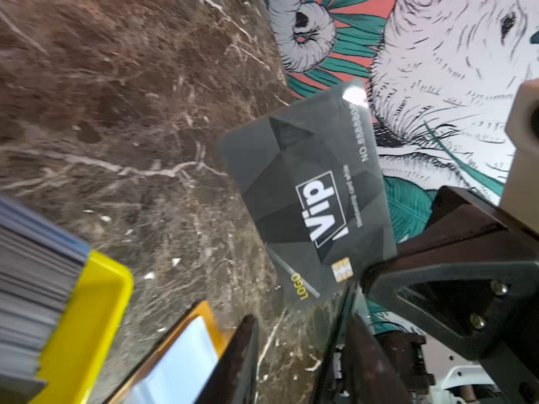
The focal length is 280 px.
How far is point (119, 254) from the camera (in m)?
0.210
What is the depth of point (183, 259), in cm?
26.0
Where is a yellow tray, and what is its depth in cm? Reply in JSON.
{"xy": [75, 351], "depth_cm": 14.9}
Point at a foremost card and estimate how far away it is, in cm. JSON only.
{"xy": [303, 165], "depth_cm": 10.4}
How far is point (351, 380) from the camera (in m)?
0.085
